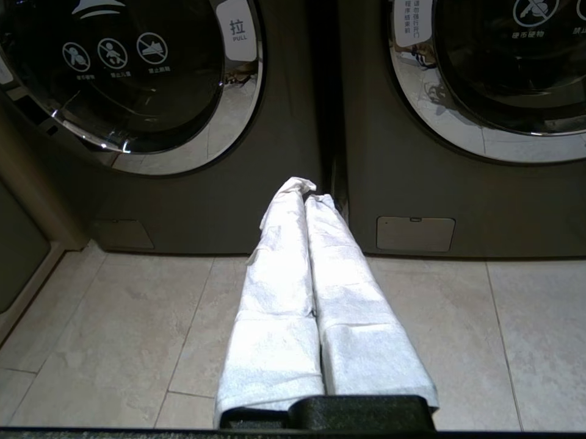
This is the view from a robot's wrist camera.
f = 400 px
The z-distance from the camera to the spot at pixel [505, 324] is 32.9 inches.
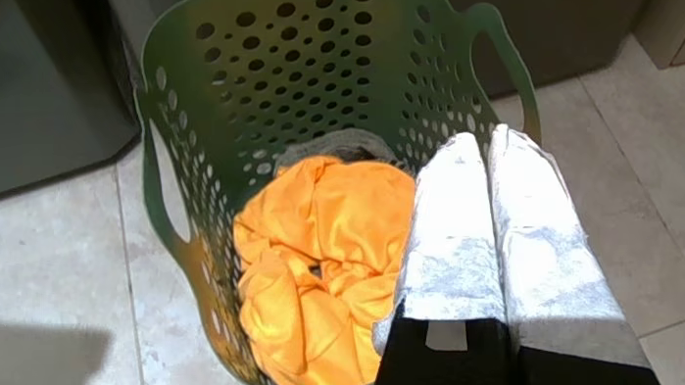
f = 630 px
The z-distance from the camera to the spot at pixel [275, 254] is 24.1 inches.
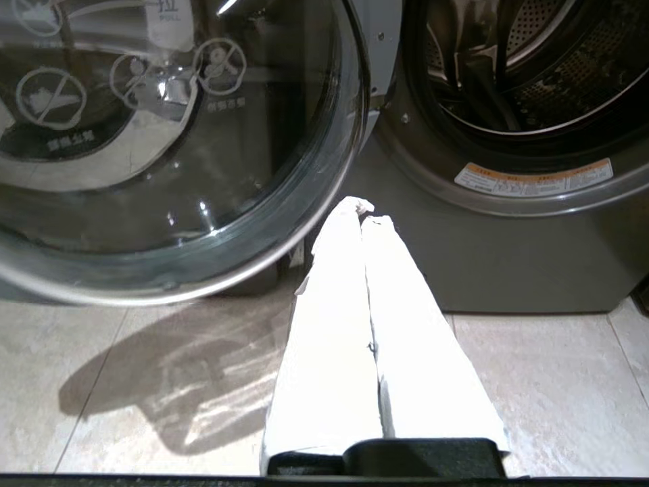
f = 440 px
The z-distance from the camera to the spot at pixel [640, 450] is 29.2 inches.
